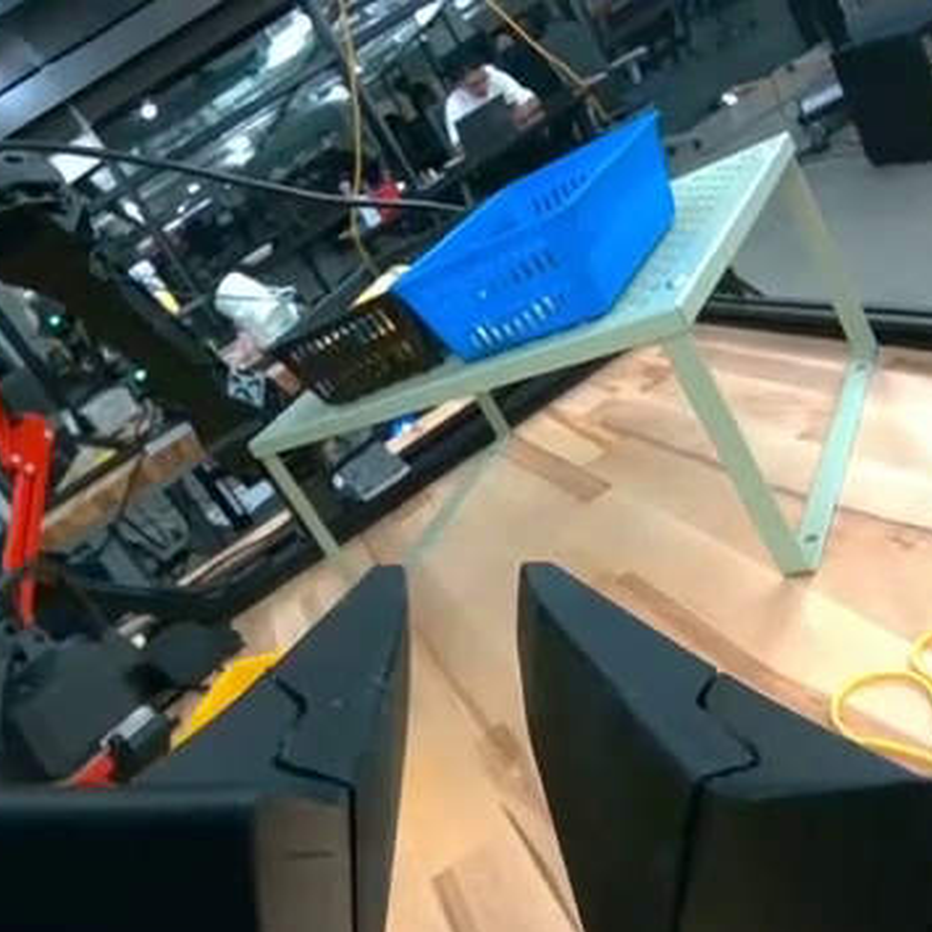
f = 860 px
need to line the fingers up with the blue bin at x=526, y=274, which way, left or right?
right
Tell me whether the jaws would still fall short of the blue bin once pushed 40 centimetres along their axis. (yes/no)
no
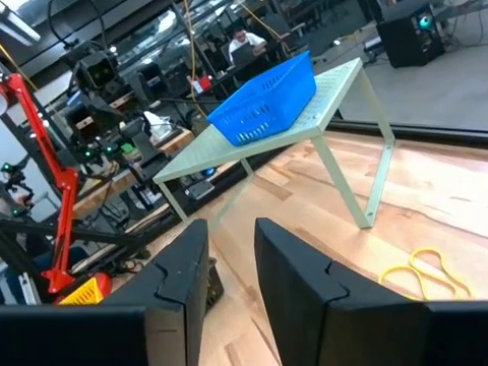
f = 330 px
need to line the fingers up with the blue bin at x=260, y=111, which way, left or right?
right
Tell me whether the jaws would still fall short of the blue bin once pushed 64 centimetres along their axis. (yes/no)
no
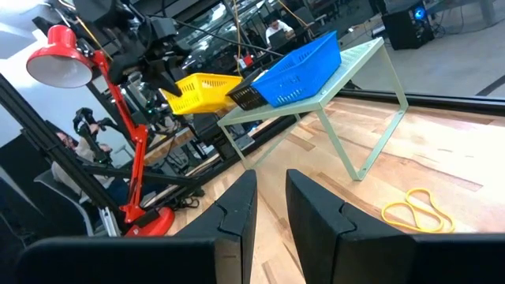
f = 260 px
need to line the fingers up with the yellow bin at x=206, y=87, which way, left or right?
left
Tell me whether the jaws would still fall short of the yellow bin at x=206, y=87 once pushed 30 centimetres along their axis. (yes/no)
yes
